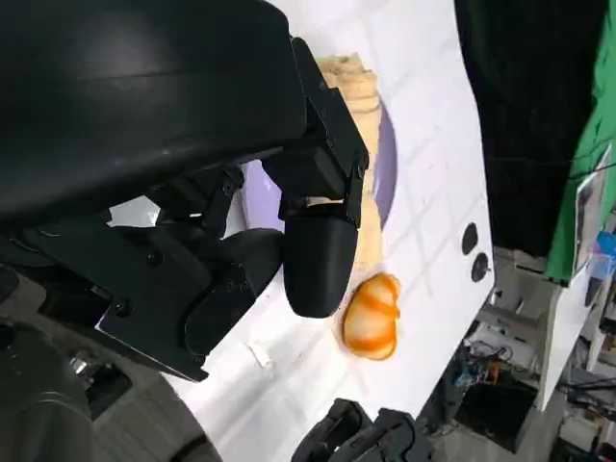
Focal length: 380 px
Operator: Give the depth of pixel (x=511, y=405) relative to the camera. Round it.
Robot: 73 in
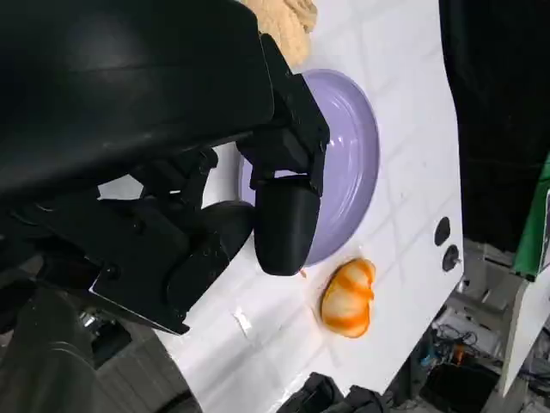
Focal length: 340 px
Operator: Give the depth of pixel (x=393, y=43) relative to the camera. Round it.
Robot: 16 in
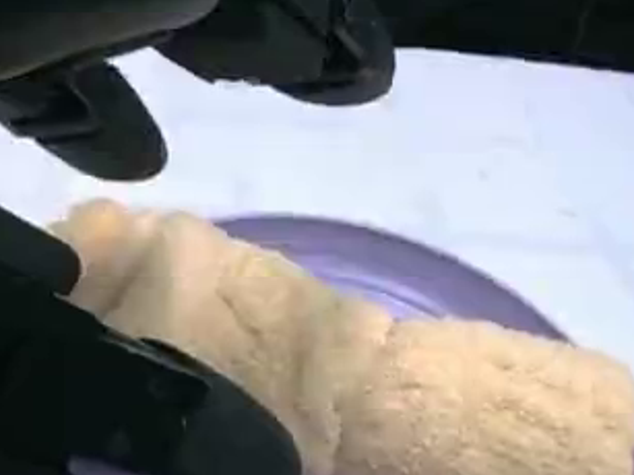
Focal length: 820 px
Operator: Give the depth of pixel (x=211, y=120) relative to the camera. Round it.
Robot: 17 in
